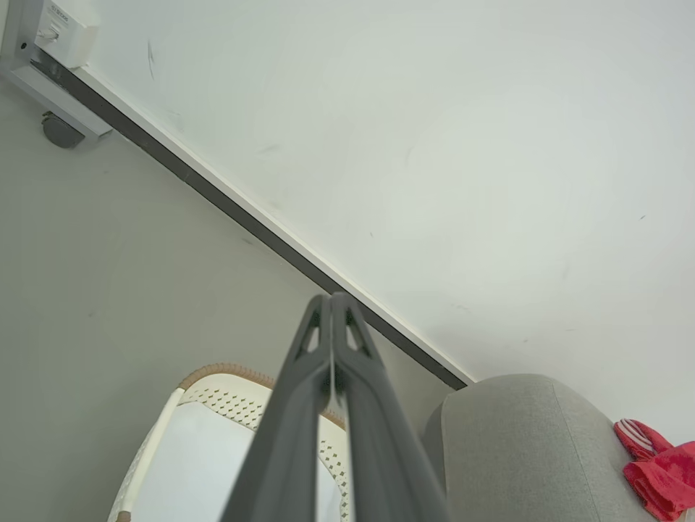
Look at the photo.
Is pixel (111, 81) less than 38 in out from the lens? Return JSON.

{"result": true}

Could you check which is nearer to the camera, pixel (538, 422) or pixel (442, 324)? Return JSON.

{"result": "pixel (538, 422)"}

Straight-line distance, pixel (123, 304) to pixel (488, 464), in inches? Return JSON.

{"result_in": 24.8}

